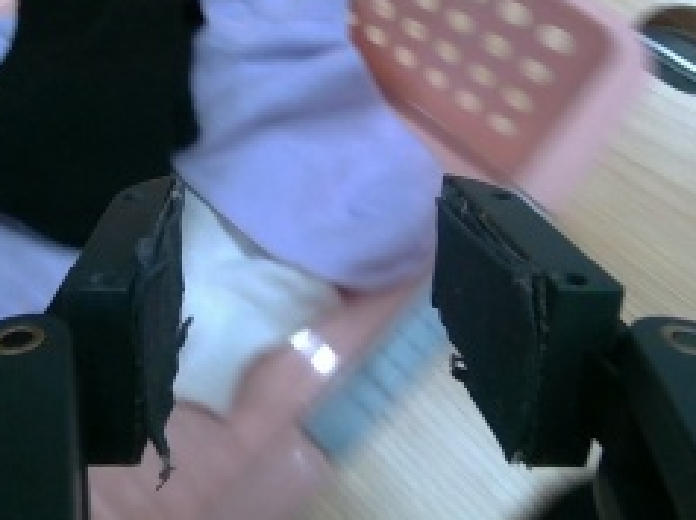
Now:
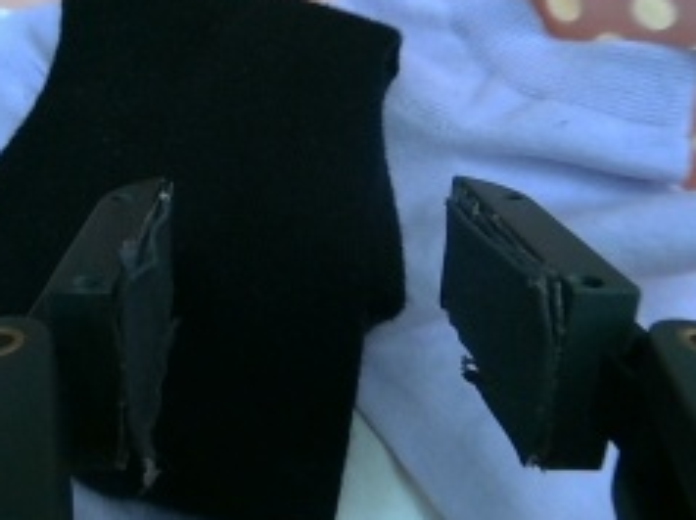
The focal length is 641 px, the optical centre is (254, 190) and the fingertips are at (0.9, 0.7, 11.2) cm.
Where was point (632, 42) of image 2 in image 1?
out of view
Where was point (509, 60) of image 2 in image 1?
[266, 8]
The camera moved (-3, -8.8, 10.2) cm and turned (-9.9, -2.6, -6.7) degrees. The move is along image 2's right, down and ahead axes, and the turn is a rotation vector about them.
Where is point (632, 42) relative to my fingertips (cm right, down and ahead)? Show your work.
In image 1: out of view, so can't triangulate
Estimated depth ≈ 13.1 cm
Right of the camera = (x − centre x) × depth ÷ focal length = (632 − 254) × 13.1 ÷ 641 = 7.7 cm
Down from the camera = (y − centre y) × depth ÷ focal length = (42 − 190) × 13.1 ÷ 641 = -3.0 cm
From the fingertips = (right, down, depth) − fingertips = (7.7, -3.0, 13.1) − (0.9, 0.7, 11.2) = (6.8, -3.7, 1.9) cm
If I closed now, would that point be between the fingertips? no
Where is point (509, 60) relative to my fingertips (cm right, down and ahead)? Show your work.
In image 1: (266, 8)
Lens distortion: small
With the camera's turn undone = (266, 8) rotated by (9.9, 2.6, 6.7) degrees = (326, -115)
Shift in x = 326 − 509 = -183 px
Pixels from centre = 326 − 254 = 72 px
Depth = (focal length × move right − pixels from centre × move ahead) ÷ shift = (641 × (-3) − 72 × 10.2) ÷ (-183) = (-1923 − 734.4) ÷ (-183) = -2657.4 ÷ (-183) = 14.5 cm
Right of the camera = (x − centre x) × depth ÷ focal length = (509 − 254) × 14.5 ÷ 641 = 5.8 cm
Down from the camera = (y − centre y) × depth ÷ focal length = (60 − 190) × 14.5 ÷ 641 = -2.9 cm
From the fingertips = (right, down, depth) − fingertips = (5.8, -2.9, 14.5) − (0.9, 0.7, 11.2) = (4.9, -3.6, 3.3) cm
If I closed now, would that point be between the fingertips? no
